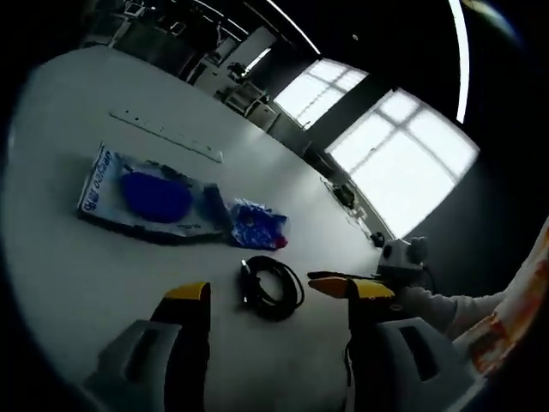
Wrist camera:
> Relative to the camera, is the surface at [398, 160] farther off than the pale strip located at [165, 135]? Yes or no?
yes
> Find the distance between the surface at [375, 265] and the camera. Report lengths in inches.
34.7
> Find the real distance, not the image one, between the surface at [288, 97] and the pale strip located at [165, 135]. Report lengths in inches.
164.5
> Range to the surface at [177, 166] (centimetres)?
27.8
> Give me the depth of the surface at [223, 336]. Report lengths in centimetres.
15.1
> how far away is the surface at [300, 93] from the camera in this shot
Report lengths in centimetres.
350.3
